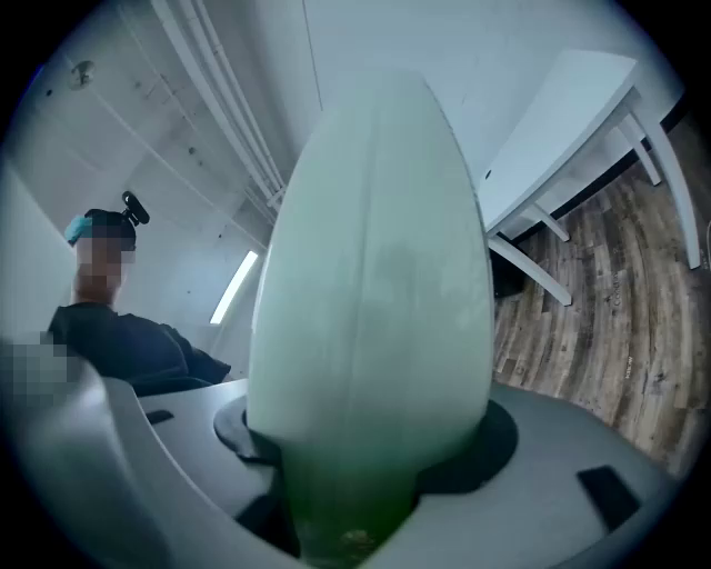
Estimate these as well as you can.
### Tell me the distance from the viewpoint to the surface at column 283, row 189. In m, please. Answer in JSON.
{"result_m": 1.899}

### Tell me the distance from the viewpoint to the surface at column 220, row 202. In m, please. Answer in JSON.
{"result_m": 1.875}

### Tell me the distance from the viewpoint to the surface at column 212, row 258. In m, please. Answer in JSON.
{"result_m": 2.172}

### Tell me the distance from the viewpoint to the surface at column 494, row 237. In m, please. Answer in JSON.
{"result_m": 0.632}

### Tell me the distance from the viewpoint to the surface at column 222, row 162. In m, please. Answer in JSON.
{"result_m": 1.547}

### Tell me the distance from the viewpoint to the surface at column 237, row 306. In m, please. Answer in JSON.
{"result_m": 2.954}

